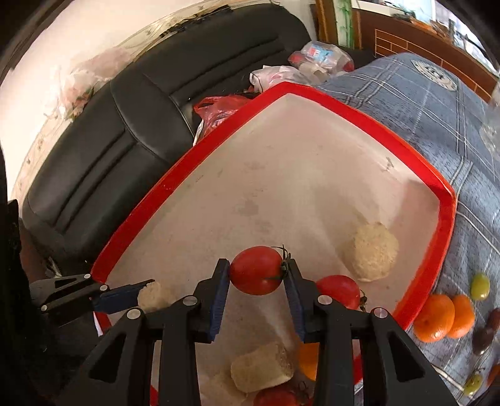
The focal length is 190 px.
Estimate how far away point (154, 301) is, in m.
0.113
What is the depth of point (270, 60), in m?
0.683
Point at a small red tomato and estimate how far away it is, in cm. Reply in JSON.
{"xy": [256, 272], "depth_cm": 10.4}
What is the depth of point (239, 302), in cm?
12.7
